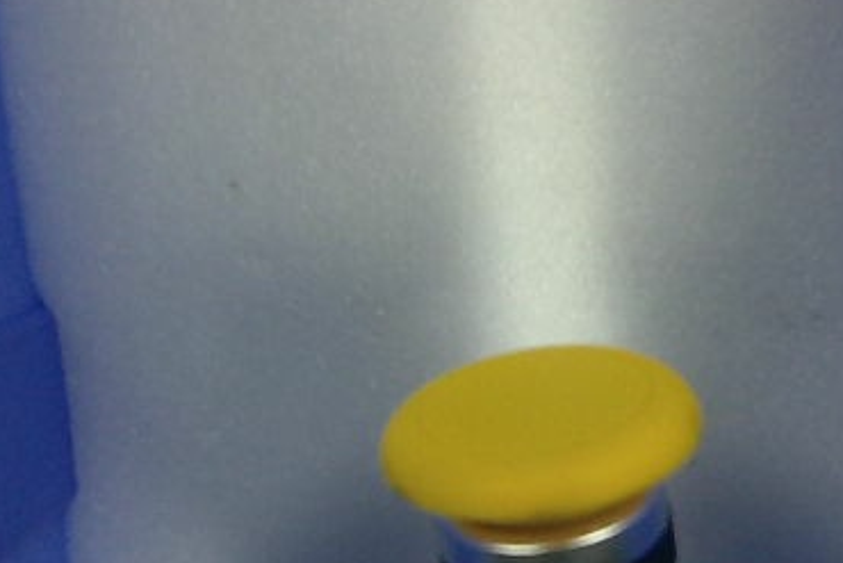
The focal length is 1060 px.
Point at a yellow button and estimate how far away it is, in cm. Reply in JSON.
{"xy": [552, 434], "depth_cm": 13.5}
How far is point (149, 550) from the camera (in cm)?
18.2
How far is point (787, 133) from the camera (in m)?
0.17
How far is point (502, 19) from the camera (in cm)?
16.3
